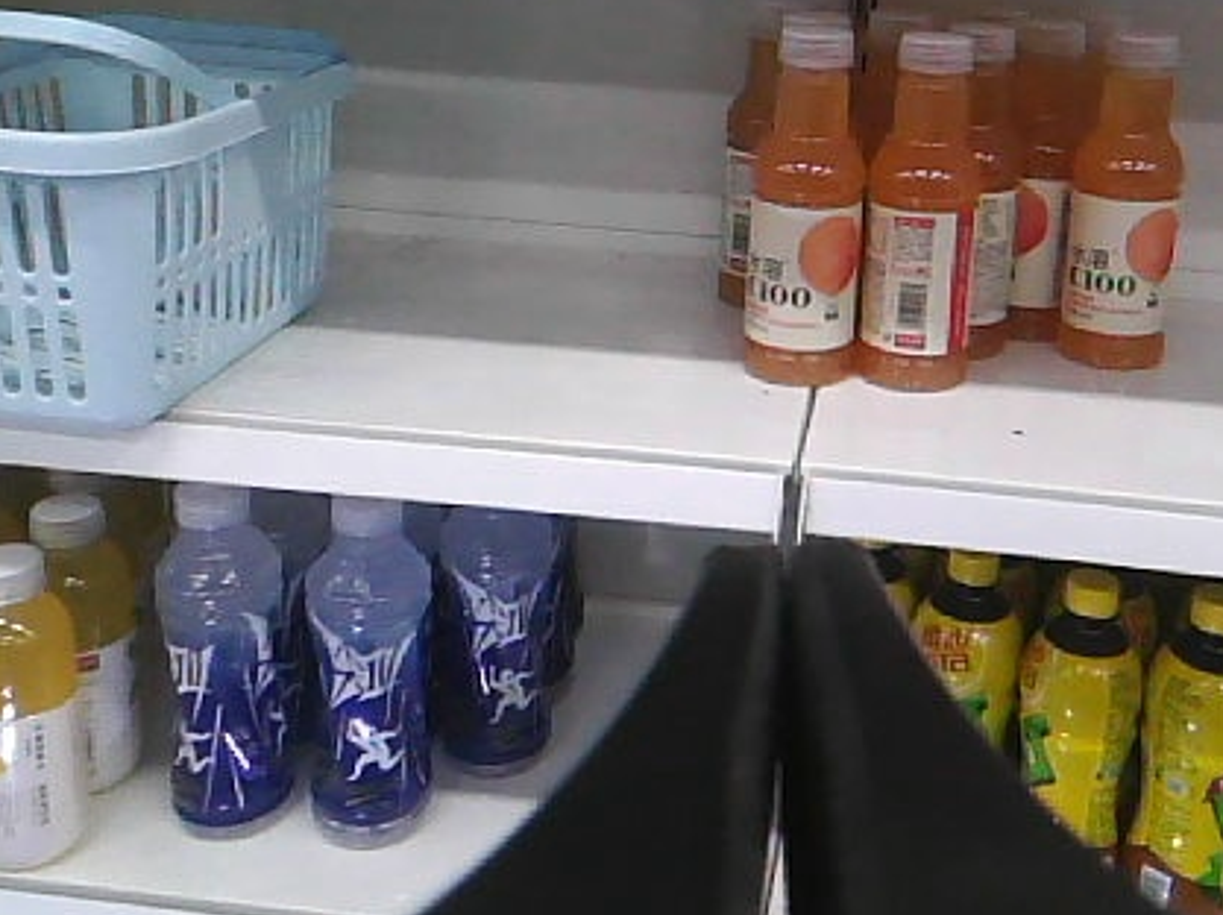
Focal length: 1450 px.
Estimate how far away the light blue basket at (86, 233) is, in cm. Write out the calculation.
Physical size ≈ 19.9 cm
Edge pixels: (71, 429), (104, 17)
Size in the image = √((104 − 71)² + (429 − 17)²) = 413 px
Depth = focal length × physical size ÷ size in the image = 1450 × 19.9 ÷ 413 = 69.9 cm
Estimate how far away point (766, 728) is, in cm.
8.8
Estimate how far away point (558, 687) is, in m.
1.023
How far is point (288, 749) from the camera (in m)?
0.894
